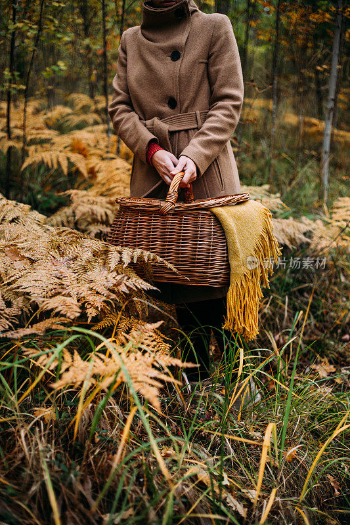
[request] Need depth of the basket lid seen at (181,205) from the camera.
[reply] About 146.2 centimetres.
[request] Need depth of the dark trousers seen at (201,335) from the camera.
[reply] About 166.3 centimetres.
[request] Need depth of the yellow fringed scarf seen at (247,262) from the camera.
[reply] About 149.5 centimetres.
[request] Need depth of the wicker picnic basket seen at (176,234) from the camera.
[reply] About 145.4 centimetres.
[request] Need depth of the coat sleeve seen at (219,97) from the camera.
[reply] About 162.3 centimetres.
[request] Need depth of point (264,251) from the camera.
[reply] About 158.9 centimetres.
